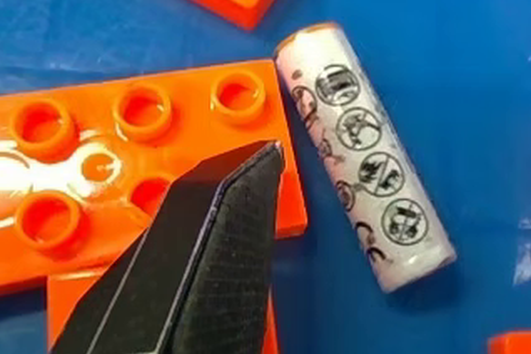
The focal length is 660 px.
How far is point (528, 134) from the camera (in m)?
0.14
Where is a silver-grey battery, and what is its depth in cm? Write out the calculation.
Pixel: (363, 157)
Edges: (303, 29), (421, 277)
Size in the image = √((421 - 303)² + (277 - 29)²) = 275 px
True size ≈ 5.3 cm
Distance = focal length · true size / size in the image = 660 · 5.3 / 275 = 12.7 cm
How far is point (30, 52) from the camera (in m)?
0.13
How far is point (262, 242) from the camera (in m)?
0.10
